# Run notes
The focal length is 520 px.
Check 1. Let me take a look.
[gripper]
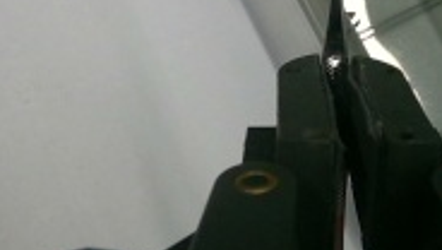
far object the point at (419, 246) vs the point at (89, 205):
The point at (89, 205).
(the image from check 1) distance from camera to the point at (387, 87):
3.5 inches.
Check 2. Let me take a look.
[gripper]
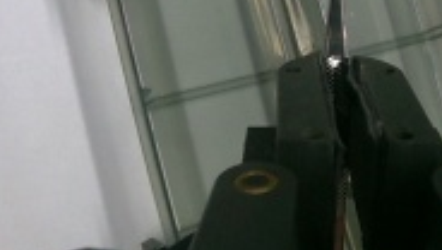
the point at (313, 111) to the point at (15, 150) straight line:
5.4 inches.
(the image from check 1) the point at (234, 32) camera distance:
7.7 inches.
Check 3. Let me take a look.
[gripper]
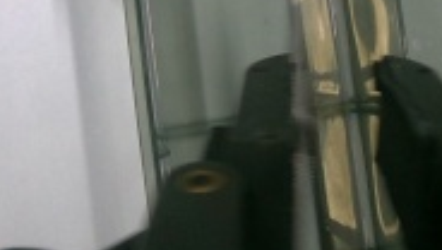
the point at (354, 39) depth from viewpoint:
6.3 inches.
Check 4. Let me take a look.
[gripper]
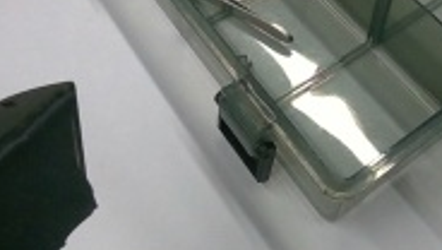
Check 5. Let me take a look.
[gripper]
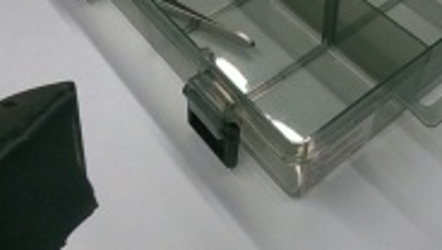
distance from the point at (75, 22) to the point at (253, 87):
3.7 inches.
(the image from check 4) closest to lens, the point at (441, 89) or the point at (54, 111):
The point at (54, 111).
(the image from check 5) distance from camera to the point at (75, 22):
10.0 inches.
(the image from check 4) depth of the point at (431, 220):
6.9 inches.
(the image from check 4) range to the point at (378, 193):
7.1 inches.
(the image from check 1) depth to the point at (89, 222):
7.4 inches.
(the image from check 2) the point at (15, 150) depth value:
7.5 inches.
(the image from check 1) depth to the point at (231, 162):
7.5 inches.
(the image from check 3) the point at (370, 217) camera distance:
6.5 inches.
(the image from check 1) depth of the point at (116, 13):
7.8 inches.
